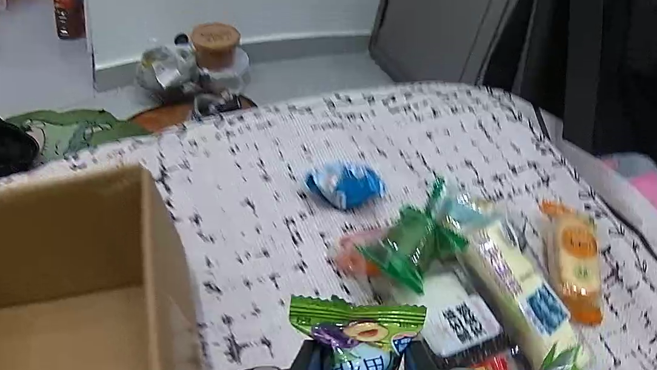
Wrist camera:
(1) Find the real distance, not the image one, between the dark green packet located at column 405, row 251 and the orange packet located at column 575, row 264. [centimetres]
Solution: 14.1 centimetres
(2) Give the 3D distance separating the patterned cloth located at column 259, row 179 and the cardboard box located at column 35, row 276. [centimetres]
Solution: 18.7 centimetres
(3) Which is farther from the spot the photo was taken from, the patterned cloth or the cardboard box?
Solution: the patterned cloth
(4) i need the depth for the orange packet located at column 575, row 264
[centimetres]
Solution: 31.3 centimetres
(5) From the camera, how far is the long pale bar, in centimetres?
Solution: 27.7 centimetres
(6) What is the true length of the blue packet located at column 343, row 184, not its size in pixels, in centimetres?
Solution: 6.0 centimetres
(7) How far from the white-labelled packet located at column 459, row 316 is the blue packet located at column 343, row 184, in centimetres?
Solution: 13.0 centimetres
